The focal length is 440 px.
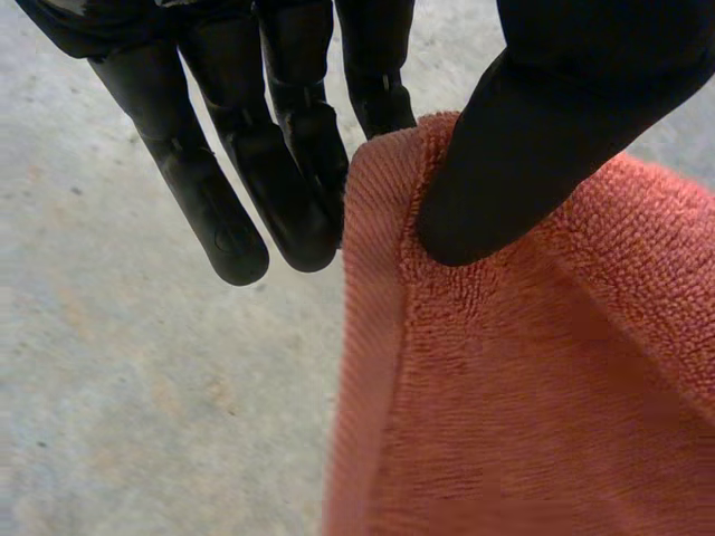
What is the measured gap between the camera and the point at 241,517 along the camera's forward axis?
0.50 metres

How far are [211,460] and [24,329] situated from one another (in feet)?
0.94

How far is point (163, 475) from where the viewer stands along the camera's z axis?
510mm

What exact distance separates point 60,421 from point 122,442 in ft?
0.26

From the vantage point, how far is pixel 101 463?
509 millimetres

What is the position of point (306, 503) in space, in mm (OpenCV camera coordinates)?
(-61, 272, 512)

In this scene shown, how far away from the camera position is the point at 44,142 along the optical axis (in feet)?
2.00

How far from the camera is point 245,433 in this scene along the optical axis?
20.76 inches

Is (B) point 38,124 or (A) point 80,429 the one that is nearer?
(A) point 80,429

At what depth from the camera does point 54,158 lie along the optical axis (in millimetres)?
605

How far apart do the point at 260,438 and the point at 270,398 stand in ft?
0.16

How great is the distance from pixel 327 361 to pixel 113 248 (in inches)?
12.61

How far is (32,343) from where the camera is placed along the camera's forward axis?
1.766 feet

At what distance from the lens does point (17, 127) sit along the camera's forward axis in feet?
2.01

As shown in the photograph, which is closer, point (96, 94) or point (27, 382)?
point (27, 382)

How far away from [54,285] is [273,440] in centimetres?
34.5

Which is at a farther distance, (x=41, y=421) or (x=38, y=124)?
(x=38, y=124)

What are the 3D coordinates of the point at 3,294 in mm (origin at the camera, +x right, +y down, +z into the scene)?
(-450, 29, 552)

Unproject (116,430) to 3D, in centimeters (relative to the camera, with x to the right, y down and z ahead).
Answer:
(-28.9, 19.0, 51.9)

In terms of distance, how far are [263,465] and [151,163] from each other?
431 millimetres

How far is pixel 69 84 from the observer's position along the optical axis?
25.05 inches
